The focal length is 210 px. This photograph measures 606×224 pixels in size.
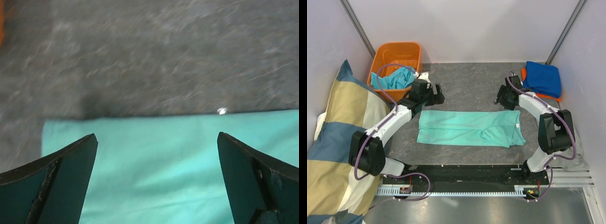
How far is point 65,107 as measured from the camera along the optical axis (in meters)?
0.261

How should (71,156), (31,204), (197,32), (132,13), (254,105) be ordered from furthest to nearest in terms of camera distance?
(254,105) → (197,32) → (132,13) → (71,156) → (31,204)

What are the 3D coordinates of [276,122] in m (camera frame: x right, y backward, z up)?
(0.208, -0.337, -0.018)

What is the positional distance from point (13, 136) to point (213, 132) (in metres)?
0.255

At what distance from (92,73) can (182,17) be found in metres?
0.149

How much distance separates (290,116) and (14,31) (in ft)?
1.363

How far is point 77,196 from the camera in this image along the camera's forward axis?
0.116 m

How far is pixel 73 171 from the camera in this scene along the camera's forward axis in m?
0.110

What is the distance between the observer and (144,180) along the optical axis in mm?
285

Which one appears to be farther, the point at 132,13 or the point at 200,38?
the point at 200,38

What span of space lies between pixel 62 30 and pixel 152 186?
0.750 ft

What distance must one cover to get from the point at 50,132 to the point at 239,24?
31.1 centimetres

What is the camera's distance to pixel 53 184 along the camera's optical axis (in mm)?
91

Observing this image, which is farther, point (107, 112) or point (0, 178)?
point (107, 112)

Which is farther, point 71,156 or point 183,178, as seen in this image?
point 183,178

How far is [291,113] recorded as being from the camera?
346 millimetres

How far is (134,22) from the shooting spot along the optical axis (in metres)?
0.281

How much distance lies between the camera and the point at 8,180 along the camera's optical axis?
72 mm

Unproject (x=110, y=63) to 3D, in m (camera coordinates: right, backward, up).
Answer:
(-0.050, -0.274, 0.062)

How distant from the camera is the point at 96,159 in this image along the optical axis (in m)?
0.270

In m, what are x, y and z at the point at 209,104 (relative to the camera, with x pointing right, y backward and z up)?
(0.088, -0.310, 0.010)

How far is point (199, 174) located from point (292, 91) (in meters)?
0.219

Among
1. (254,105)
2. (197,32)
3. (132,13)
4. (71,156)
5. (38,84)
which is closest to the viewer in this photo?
(71,156)
